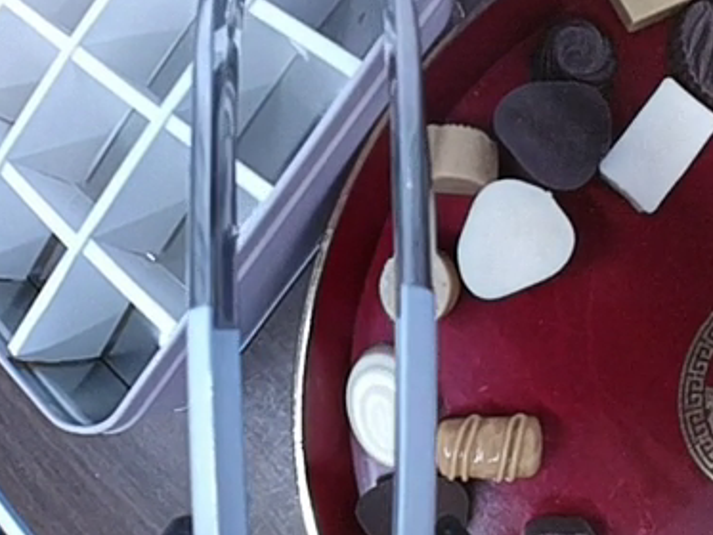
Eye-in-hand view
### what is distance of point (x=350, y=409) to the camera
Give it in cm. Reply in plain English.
Roughly 20 centimetres from the viewpoint.

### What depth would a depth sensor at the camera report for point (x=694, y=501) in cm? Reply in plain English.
About 18 centimetres.

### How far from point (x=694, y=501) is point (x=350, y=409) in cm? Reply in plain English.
Somewhere around 12 centimetres.

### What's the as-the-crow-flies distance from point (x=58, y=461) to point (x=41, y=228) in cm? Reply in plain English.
It comes to 10 centimetres.

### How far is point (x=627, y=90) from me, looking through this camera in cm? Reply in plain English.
It's roughly 19 centimetres from the lens.

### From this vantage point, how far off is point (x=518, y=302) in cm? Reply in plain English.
Maybe 20 centimetres.

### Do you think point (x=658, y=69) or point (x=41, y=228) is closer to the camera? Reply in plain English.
That's point (x=658, y=69).

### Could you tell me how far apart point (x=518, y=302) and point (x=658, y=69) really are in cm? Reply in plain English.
Best guess: 9 centimetres.

